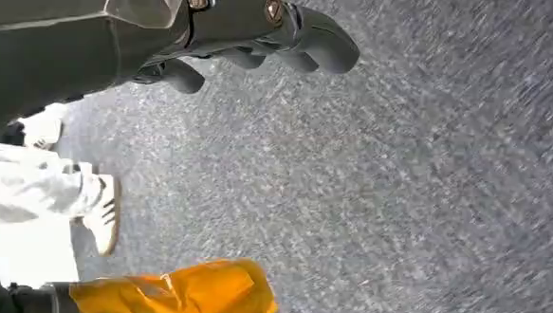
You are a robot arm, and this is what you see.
Query: In this picture, how far from the camera is the spot at (395, 198)? Answer in a sentence.
Result: The spot at (395, 198) lies at roughly 0.651 m from the camera.
Query: Which is further off, the spot at (368, 248) or the spot at (123, 238)? Answer in a sentence.
Result: In terms of distance to the camera, between the spot at (368, 248) and the spot at (123, 238) the larger belongs to the spot at (123, 238).
Query: Between the spot at (343, 258) and the spot at (156, 239), which is further from where the shot was taken? Answer in a sentence.
Result: Between the spot at (156, 239) and the spot at (343, 258), the greater distance from the camera belongs to the spot at (156, 239).
Query: What distance is the spot at (372, 120) from the camera at? Answer in a sentence.
Result: Along the camera's viewing axis, the spot at (372, 120) is 0.707 m out.
Query: Can you tell how far the spot at (96, 119) is from the camera? Answer in a sentence.
Result: The estimated depth of the spot at (96, 119) from the camera is 1.584 m.
